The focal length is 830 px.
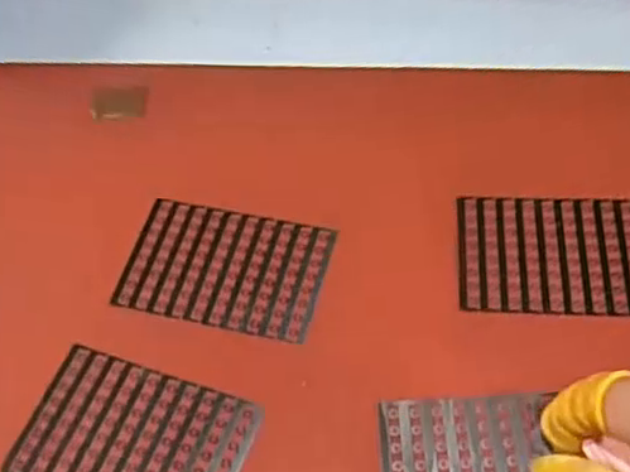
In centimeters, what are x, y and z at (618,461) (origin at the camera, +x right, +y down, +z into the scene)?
(9.4, 7.0, 25.7)

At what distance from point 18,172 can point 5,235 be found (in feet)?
0.11

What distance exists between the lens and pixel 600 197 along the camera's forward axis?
1.172 ft

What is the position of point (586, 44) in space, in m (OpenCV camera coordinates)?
(0.139, -0.098, 0.425)

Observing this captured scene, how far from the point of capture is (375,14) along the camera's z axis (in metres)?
0.45

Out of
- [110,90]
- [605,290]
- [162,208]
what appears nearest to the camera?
[605,290]

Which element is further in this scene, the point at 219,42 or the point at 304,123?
the point at 219,42

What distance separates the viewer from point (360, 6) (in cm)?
45.1

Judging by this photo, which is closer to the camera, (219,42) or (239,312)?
(239,312)

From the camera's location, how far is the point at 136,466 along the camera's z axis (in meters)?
0.30

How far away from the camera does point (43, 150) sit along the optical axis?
397 mm

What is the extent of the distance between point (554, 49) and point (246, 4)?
166 mm

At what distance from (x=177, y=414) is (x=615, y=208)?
200 millimetres

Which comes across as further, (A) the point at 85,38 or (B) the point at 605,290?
(A) the point at 85,38

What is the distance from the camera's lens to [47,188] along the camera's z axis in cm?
38.7

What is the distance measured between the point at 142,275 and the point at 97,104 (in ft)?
0.35

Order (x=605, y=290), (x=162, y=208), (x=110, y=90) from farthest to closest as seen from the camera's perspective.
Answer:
(x=110, y=90) > (x=162, y=208) > (x=605, y=290)

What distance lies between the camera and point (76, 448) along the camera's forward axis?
1.012ft

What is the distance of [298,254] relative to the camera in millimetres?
352

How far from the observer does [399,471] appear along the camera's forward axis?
0.30 metres

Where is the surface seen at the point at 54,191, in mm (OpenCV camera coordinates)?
(-121, -21, 385)

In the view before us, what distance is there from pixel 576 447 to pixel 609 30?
247 mm

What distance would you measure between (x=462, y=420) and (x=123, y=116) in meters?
0.22
